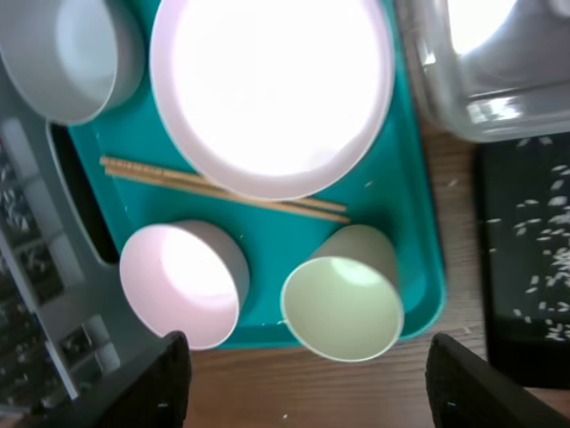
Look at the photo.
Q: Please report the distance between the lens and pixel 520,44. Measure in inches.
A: 8.9
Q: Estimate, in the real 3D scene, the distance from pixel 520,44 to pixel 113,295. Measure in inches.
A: 15.8
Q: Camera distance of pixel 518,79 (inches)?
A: 9.1
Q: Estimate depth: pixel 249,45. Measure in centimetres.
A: 28.6
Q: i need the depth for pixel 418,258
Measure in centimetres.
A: 29.5
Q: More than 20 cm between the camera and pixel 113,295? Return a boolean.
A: true
